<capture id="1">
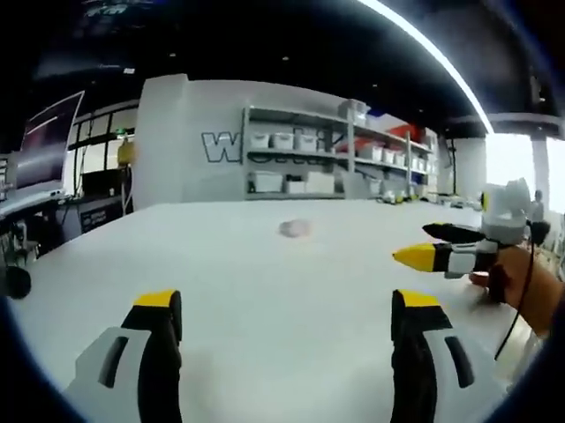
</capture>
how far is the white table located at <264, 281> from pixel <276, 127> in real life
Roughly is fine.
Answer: 2962 millimetres.
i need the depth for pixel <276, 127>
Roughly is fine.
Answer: 2812 millimetres.
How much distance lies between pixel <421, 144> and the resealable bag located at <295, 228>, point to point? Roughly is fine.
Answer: 4775 millimetres.
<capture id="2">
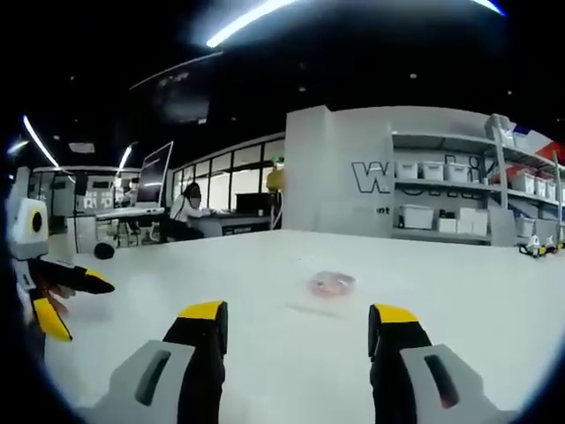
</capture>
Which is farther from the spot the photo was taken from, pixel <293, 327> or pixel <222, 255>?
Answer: Pixel <222, 255>.
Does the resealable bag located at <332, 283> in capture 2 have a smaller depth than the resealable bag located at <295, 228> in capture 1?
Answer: Yes.
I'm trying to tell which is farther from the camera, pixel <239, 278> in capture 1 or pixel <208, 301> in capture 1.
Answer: Pixel <239, 278> in capture 1.
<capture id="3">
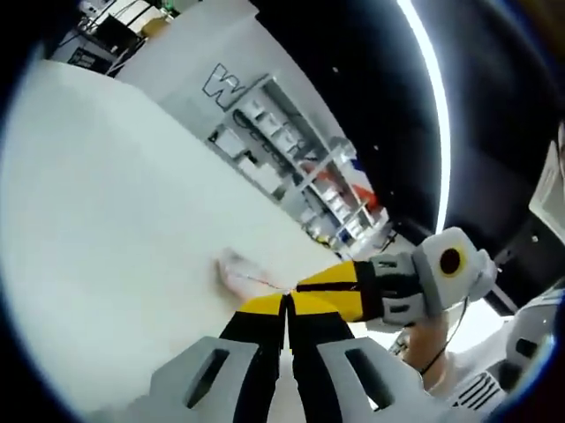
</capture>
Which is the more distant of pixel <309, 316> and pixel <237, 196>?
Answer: Pixel <237, 196>.
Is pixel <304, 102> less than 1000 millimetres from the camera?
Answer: No.
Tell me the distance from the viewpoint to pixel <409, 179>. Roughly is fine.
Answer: 3144 millimetres.
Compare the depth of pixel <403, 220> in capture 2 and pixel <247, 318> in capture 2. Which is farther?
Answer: Pixel <403, 220> in capture 2.
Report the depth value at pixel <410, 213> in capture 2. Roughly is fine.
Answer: 1954 millimetres.
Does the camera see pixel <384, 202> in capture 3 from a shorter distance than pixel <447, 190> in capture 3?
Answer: No.
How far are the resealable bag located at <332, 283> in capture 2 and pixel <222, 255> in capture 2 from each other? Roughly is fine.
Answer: 370 millimetres.
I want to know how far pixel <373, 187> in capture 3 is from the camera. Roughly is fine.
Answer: 4448 millimetres.
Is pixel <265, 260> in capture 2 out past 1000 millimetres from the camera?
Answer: No.
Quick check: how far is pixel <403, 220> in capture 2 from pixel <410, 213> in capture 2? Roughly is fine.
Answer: 159 millimetres.
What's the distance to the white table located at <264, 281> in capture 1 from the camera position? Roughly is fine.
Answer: 234 millimetres.
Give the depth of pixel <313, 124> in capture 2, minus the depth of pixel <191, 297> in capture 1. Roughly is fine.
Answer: 2556 millimetres.
